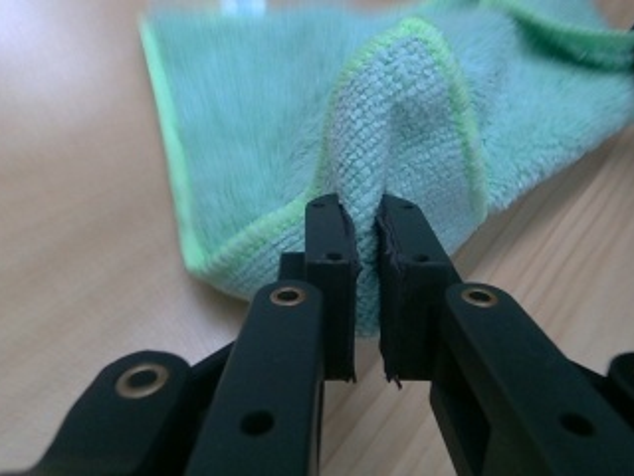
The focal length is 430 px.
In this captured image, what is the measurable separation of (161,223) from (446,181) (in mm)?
96

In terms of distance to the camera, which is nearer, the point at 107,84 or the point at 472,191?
the point at 472,191

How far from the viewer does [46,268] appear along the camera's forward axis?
5.41 inches

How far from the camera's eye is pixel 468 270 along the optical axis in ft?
0.506

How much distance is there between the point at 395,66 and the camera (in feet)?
0.346

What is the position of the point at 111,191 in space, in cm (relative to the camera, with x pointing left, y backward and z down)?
(7.2, -15.4, -1.6)

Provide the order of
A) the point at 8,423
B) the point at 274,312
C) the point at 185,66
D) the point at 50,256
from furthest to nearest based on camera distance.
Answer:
1. the point at 185,66
2. the point at 50,256
3. the point at 8,423
4. the point at 274,312

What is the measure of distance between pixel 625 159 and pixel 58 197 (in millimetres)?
238

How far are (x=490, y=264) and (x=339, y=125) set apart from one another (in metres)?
0.085

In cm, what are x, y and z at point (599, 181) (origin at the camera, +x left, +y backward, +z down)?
(-12.5, -18.5, -2.5)

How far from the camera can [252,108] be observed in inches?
7.02

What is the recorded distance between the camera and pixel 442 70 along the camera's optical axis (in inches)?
4.39

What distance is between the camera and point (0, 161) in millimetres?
155

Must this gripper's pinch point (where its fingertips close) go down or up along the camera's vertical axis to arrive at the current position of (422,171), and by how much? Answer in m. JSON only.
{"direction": "up", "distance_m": 0.021}

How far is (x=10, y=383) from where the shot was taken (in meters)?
0.120

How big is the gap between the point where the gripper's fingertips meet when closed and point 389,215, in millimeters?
14

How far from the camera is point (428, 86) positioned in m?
0.111

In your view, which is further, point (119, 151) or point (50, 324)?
point (119, 151)

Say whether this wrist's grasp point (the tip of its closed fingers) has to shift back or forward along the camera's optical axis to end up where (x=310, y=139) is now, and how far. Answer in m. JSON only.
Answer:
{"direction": "forward", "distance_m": 0.053}

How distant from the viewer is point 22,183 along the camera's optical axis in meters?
0.152

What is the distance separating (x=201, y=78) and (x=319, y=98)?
51mm

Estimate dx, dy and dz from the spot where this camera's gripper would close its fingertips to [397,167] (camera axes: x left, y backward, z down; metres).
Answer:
(-0.009, -0.009, -0.022)

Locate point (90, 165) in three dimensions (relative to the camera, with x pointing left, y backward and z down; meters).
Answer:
(0.082, -0.159, -0.026)

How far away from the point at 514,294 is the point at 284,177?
3.69 inches

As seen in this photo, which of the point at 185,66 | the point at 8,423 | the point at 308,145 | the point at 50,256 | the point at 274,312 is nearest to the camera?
the point at 274,312

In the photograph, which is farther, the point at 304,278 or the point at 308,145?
the point at 308,145

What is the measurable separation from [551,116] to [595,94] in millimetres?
25
